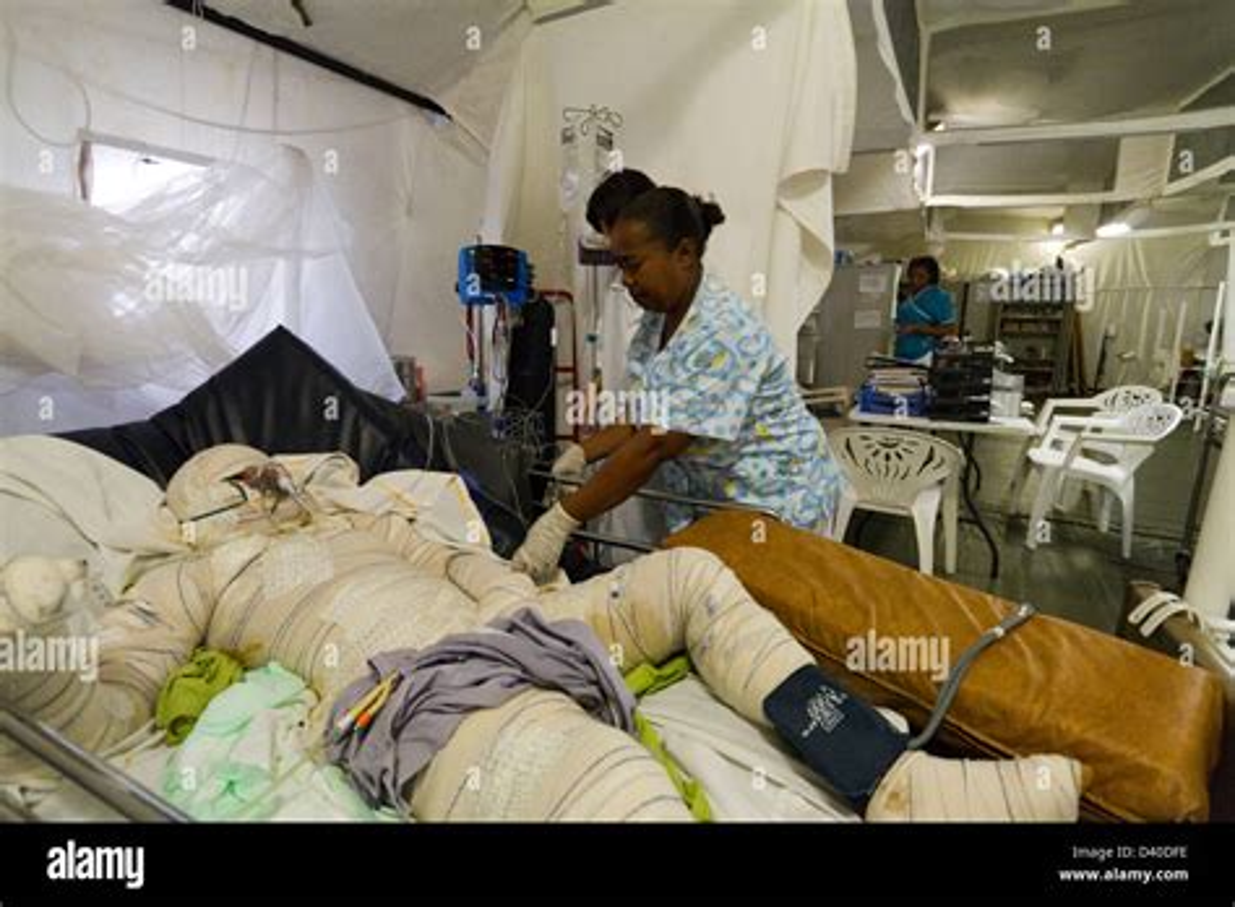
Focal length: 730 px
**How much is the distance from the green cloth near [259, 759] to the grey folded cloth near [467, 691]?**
Roughly 33.0cm.

